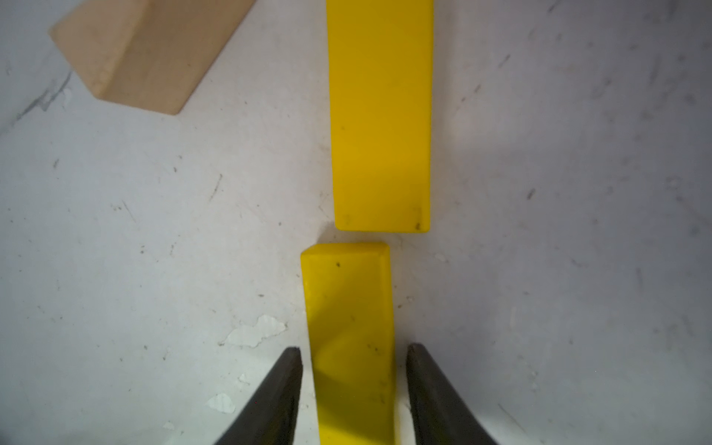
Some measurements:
### Would the tool's pointing direction hit within 2 cm of the yellow bar at <345, 271>? Answer yes or no.
no

